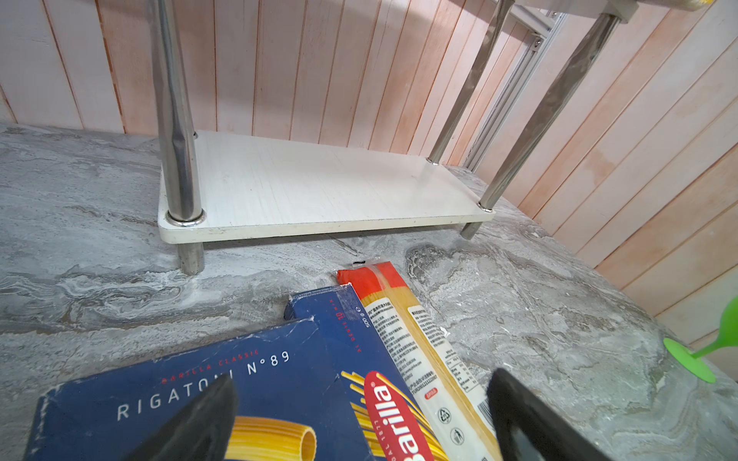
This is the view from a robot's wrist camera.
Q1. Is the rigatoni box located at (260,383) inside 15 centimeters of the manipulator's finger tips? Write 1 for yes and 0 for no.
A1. 1

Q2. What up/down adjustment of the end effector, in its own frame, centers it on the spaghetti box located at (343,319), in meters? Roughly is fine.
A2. Down 0.08 meters

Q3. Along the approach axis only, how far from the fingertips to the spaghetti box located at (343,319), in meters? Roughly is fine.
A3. 0.12 meters

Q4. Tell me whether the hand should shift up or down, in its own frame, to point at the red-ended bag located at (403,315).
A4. Down

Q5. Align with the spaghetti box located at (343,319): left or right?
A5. Left

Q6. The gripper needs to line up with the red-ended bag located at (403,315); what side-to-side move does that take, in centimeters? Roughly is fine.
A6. Right 5 centimeters

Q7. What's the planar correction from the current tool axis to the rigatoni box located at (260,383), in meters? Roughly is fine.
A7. Left 0.06 meters, then down 0.06 meters

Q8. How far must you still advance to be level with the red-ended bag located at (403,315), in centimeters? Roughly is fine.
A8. 15 centimeters

